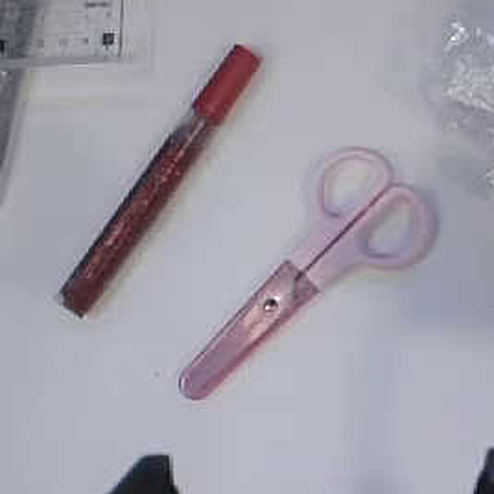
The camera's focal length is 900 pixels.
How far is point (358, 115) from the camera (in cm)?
36.6
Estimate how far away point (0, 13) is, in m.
0.395
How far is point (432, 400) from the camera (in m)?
0.347
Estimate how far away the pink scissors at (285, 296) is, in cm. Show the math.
Physical span ≈ 12.1 cm
Edge pixels: (186, 396), (399, 182)
Span in the image = √((399 − 186)² + (396 − 182)²) = 302 px
Depth = focal length × physical span ÷ span in the image = 900 × 12.1 ÷ 302 = 36.1 cm
